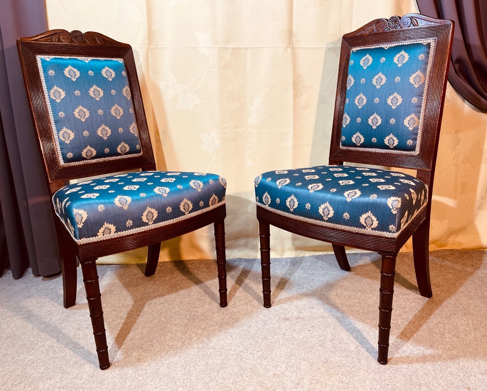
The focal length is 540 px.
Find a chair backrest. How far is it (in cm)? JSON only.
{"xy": [84, 104], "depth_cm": 156.1}
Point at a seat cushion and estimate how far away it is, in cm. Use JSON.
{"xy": [136, 201], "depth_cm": 133.7}
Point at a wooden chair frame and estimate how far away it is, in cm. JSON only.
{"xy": [388, 160], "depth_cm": 158.1}
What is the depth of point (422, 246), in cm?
159.2
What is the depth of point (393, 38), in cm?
155.7
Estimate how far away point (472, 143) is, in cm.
190.4
